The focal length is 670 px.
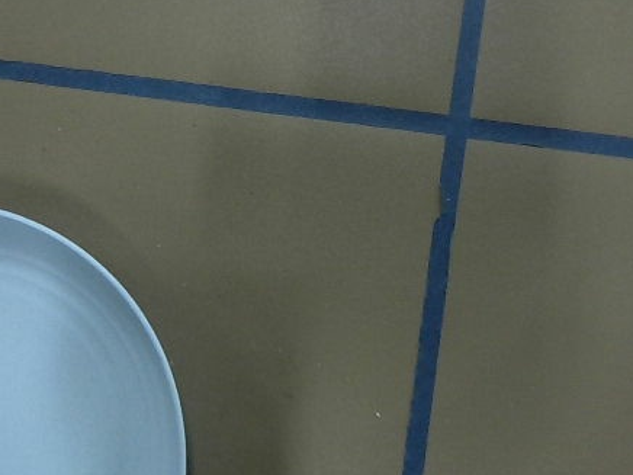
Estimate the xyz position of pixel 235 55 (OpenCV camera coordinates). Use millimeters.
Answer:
(-39, -89, 325)

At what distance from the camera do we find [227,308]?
32.4cm

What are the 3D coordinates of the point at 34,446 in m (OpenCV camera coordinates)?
(-0.135, 0.100, 0.320)

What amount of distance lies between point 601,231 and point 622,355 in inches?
2.30

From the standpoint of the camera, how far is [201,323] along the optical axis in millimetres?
324

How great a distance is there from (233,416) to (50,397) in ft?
0.288

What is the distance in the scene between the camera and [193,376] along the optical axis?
1.063 feet

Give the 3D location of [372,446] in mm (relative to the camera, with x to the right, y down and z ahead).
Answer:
(26, 99, 321)

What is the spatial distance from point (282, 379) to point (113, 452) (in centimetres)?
8.6

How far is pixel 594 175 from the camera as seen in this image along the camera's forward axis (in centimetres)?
31.9

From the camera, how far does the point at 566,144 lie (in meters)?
0.320

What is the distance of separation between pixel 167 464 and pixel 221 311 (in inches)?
2.87

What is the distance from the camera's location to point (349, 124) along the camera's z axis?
0.323 meters

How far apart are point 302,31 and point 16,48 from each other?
0.466 ft

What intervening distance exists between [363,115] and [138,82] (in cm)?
11.1

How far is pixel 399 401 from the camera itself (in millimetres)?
321

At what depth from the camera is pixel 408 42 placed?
0.323 m

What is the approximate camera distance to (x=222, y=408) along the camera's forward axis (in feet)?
1.061
